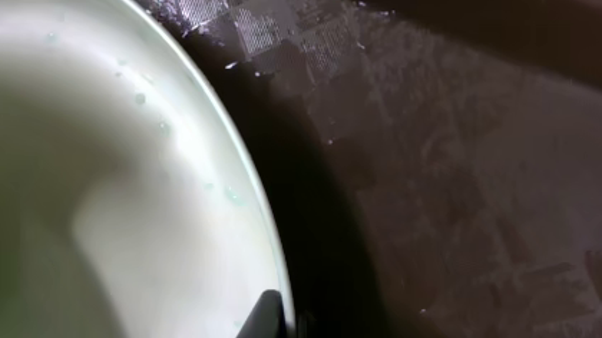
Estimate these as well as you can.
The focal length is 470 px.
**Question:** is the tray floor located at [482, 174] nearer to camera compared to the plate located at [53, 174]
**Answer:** yes

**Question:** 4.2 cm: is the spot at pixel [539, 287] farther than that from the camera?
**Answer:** yes

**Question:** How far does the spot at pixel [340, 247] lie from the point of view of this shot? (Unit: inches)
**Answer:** The spot at pixel [340, 247] sits about 4.1 in away.

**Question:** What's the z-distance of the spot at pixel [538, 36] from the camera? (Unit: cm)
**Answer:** 9.2 cm.

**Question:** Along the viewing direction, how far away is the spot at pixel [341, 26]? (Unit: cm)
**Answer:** 10.2 cm or so.

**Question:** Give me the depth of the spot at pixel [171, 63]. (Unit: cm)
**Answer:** Approximately 10.5 cm.

